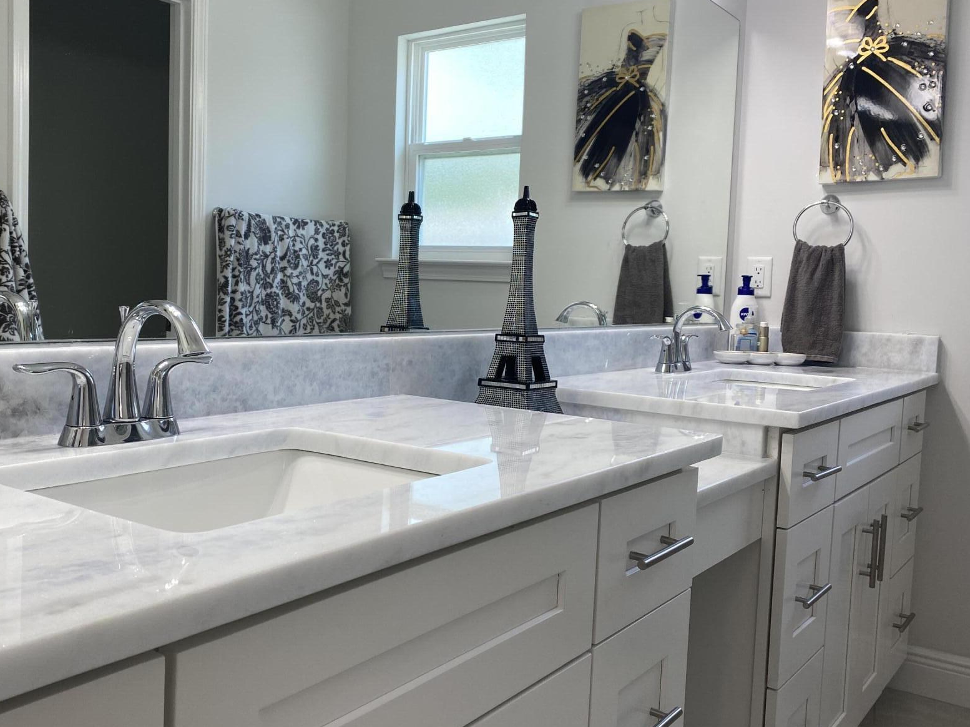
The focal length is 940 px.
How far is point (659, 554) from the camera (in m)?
1.17
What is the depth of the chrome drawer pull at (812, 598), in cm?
176.7
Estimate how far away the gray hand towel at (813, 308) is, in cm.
272.5
